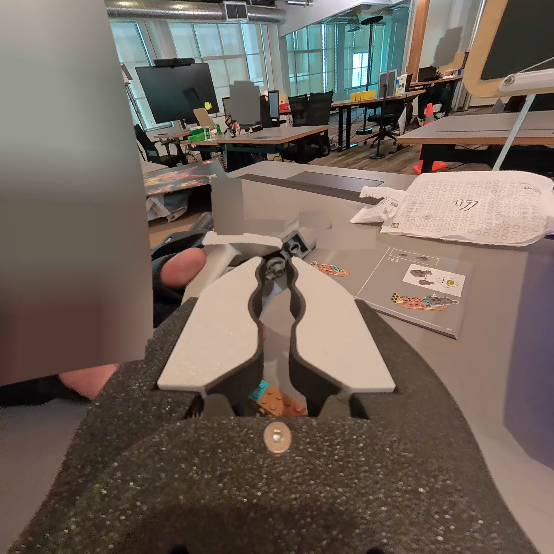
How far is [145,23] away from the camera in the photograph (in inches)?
188.19

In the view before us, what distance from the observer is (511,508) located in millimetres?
125

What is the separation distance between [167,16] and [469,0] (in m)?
6.222

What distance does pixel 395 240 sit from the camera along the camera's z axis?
0.340 metres

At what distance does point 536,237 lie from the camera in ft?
0.887

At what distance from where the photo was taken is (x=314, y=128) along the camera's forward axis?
2526 millimetres

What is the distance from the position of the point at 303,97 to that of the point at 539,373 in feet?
16.521

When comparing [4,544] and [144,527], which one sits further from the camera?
[4,544]

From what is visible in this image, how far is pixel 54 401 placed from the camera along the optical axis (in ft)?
0.716

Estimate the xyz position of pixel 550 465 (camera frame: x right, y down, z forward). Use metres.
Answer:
(0.159, 0.110, 0.135)

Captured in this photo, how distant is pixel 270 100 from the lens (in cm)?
302.4

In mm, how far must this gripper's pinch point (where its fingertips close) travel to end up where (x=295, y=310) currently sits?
47

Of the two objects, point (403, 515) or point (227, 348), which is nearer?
point (403, 515)

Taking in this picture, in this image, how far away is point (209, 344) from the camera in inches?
2.94

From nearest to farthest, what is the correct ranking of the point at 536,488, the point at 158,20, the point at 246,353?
the point at 246,353
the point at 536,488
the point at 158,20

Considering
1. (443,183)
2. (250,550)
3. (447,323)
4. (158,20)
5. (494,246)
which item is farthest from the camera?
(158,20)

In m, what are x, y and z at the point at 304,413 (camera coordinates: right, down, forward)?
(0.019, 0.093, 0.158)

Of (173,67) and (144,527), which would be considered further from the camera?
(173,67)

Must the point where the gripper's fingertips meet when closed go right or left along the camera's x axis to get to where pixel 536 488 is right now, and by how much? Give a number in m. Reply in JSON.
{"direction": "right", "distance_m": 0.144}

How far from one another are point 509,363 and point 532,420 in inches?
1.66

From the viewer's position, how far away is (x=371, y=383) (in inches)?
2.54

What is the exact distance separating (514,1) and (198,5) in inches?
287.37

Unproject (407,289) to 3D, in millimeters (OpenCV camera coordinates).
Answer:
(145, 14, 258)

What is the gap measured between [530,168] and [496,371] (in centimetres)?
170.0

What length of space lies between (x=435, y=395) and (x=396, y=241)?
319mm

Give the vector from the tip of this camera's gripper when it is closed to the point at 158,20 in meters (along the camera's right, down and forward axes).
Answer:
(-2.493, -5.380, 4.748)

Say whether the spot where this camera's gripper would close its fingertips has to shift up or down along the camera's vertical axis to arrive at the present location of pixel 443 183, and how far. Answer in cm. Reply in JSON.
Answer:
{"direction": "up", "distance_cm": 14.5}
